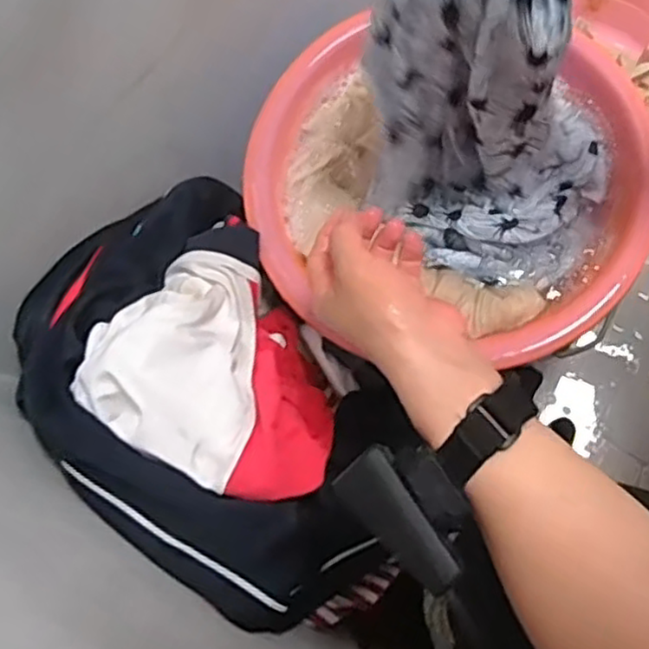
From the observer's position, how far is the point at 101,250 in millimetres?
609

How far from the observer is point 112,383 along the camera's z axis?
0.507m

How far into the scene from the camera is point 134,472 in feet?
1.670

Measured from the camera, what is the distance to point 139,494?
1.684 ft

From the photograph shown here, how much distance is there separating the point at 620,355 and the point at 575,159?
318 millimetres

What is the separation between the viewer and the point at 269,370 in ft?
1.797

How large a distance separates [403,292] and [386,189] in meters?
0.233

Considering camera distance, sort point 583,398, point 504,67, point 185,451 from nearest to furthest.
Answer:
point 504,67 < point 185,451 < point 583,398

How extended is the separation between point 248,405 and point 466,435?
20.7 cm

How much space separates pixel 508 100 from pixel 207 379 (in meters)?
0.275

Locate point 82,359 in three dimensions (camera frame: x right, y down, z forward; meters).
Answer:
(-0.157, 0.015, 0.541)

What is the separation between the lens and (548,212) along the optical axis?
21.68 inches

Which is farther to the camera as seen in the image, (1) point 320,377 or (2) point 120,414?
(1) point 320,377

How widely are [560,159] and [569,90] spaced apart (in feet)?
0.263

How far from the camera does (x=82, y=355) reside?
0.545 meters

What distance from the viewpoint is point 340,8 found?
1.995 feet

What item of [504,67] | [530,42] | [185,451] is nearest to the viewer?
[530,42]

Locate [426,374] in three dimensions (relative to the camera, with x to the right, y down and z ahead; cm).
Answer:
(5.4, 2.3, 36.3)

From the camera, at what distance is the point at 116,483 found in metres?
0.517

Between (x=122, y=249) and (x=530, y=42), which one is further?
(x=122, y=249)

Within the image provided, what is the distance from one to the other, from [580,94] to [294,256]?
0.301 metres

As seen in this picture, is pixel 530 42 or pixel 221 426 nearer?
pixel 530 42

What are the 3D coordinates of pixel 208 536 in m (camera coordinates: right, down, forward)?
(-0.065, 0.126, 0.507)
